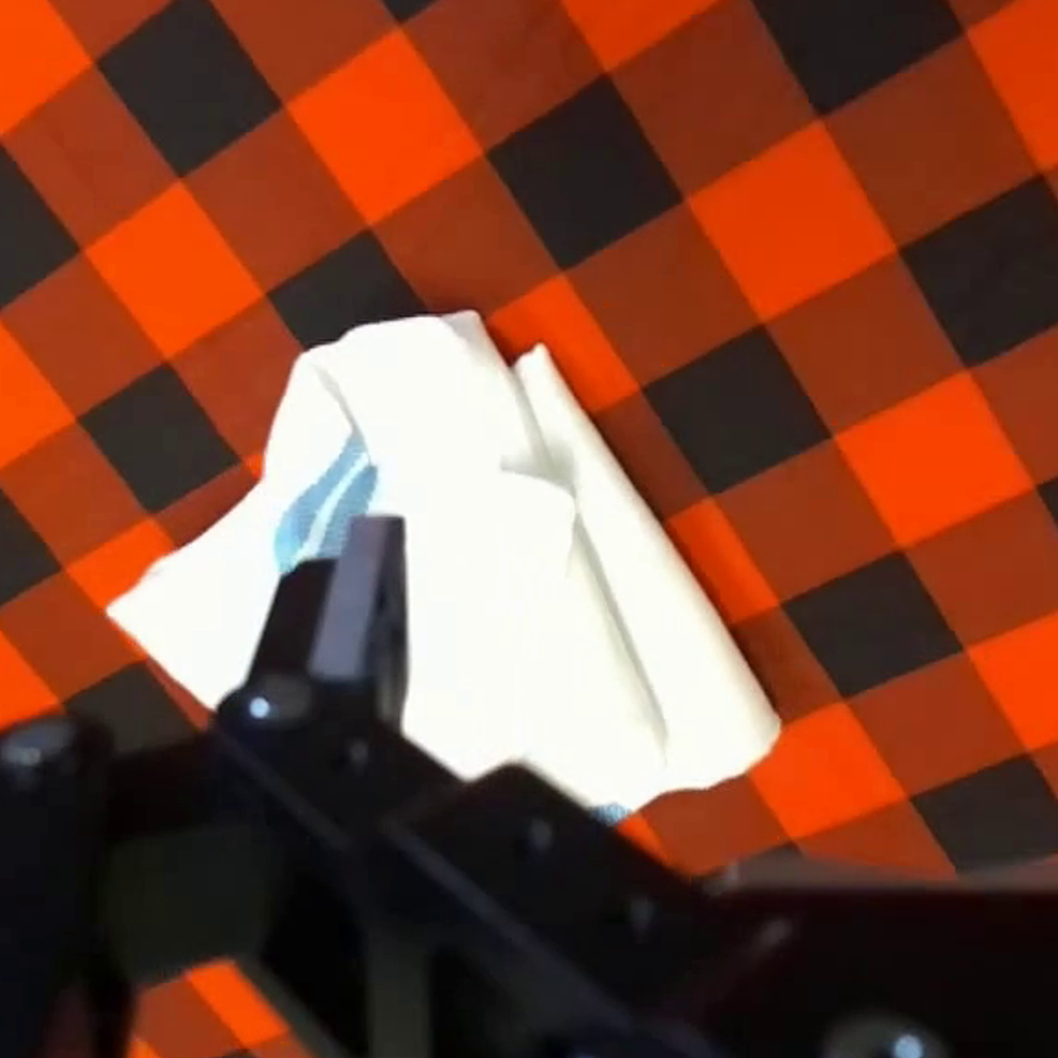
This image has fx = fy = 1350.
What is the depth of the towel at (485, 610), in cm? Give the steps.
Physical span ≈ 17.5 cm
Edges: (266, 444), (713, 783)
Span in pixels = √((713 - 266)² + (783 - 444)²) = 561 px
Depth = focal length × physical span / span in pixels = 1350 × 17.5 / 561 = 42.1 cm
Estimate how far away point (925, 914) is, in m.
0.094
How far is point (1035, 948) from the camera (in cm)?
9.0
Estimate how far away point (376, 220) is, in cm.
39.5
